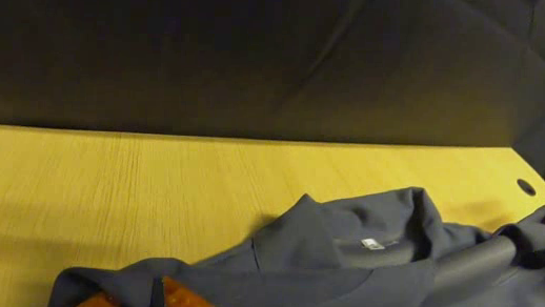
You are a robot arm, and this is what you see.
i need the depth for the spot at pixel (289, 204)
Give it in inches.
The camera is 12.9 in from the spot at pixel (289, 204).
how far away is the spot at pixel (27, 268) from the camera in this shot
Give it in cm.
About 18.0 cm.
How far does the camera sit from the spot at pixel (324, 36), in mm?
Looks like 278 mm.
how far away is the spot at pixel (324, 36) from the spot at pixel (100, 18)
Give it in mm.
Roughly 186 mm in a straight line.
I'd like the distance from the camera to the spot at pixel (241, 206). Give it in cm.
30.4 cm, roughly.
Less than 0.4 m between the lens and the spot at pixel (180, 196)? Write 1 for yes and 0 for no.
1
